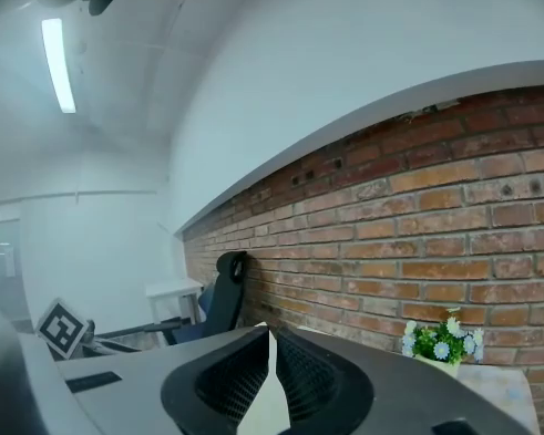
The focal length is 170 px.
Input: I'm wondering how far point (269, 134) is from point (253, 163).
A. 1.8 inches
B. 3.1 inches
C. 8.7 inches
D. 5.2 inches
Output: D
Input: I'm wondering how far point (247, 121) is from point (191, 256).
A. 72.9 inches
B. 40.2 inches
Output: A
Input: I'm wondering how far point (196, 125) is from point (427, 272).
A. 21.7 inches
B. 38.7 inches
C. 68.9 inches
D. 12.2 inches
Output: C
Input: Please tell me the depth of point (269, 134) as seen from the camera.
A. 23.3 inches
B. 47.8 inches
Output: A
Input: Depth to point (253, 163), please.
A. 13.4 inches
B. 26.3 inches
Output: B
